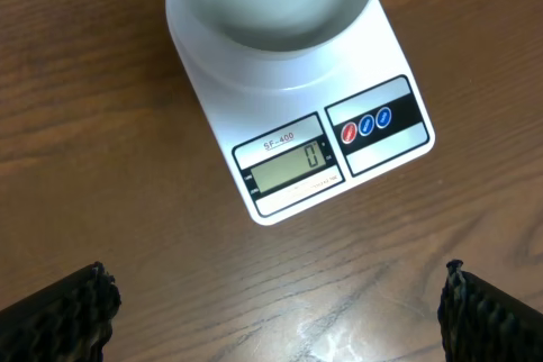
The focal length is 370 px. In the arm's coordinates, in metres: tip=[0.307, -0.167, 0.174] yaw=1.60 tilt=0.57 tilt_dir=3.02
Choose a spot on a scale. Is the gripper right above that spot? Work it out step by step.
Scale: at (317, 116)
Spot straight below the gripper: (256, 231)
Offset right in the picture ≈ 0.042 m
Offset up in the picture ≈ 0.084 m
Picture right, in the arm's axes = (cos(yaw), sin(yaw)) = (cos(1.60), sin(1.60)) = (-0.029, 1.000)
Picture up, in the arm's axes = (-sin(yaw), cos(yaw)) = (-1.000, -0.029)
Move = offset right × picture right + offset up × picture up = 0.042 × (-0.029, 1.000) + 0.084 × (-1.000, -0.029) = (-0.085, 0.040) m
Goal = tip + move = (0.307, -0.167) + (-0.085, 0.040) = (0.222, -0.127) m
Length of the move = √((-0.085)² + 0.040²) = 0.094 m
Lined up (within 0.02 m)? 0.094 ≥ 0.02, so no
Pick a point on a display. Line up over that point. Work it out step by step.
Display: at (302, 160)
Spot straight below the gripper: (256, 231)
Offset right in the picture ≈ 0.032 m
Offset up in the picture ≈ 0.052 m
Picture right, in the arm's axes = (cos(yaw), sin(yaw)) = (cos(1.60), sin(1.60)) = (-0.029, 1.000)
Picture up, in the arm's axes = (-sin(yaw), cos(yaw)) = (-1.000, -0.029)
Move = offset right × picture right + offset up × picture up = 0.032 × (-0.029, 1.000) + 0.052 × (-1.000, -0.029) = (-0.053, 0.030) m
Goal = tip + move = (0.307, -0.167) + (-0.053, 0.030) = (0.254, -0.137) m
Length of the move = √((-0.053)² + 0.030²) = 0.061 m
Lined up to begin with (within 0.02 m)? 0.061 ≥ 0.02, so no
